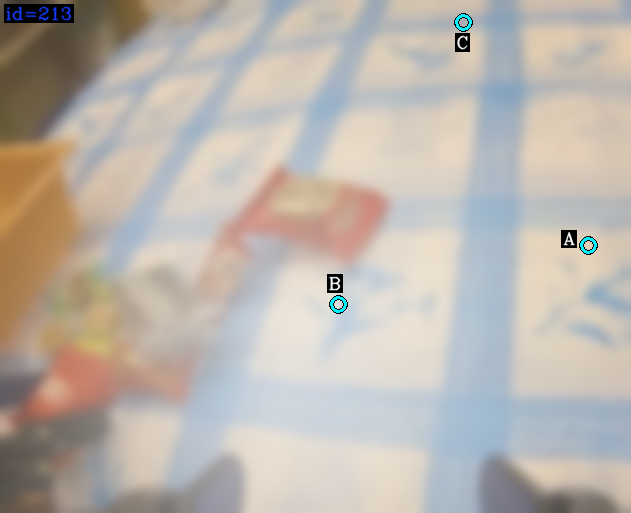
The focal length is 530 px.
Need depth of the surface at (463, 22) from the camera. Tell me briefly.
The range from the camera to the surface at (463, 22) is 16.1 in.

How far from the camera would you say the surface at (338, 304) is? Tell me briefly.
The estimated depth of the surface at (338, 304) from the camera is 10.2 in.

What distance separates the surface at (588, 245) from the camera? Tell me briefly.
The distance from the camera to the surface at (588, 245) is 9.1 in.

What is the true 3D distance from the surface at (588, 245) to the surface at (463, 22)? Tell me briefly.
Between the surface at (588, 245) and the surface at (463, 22), the distance is 10.3 in.

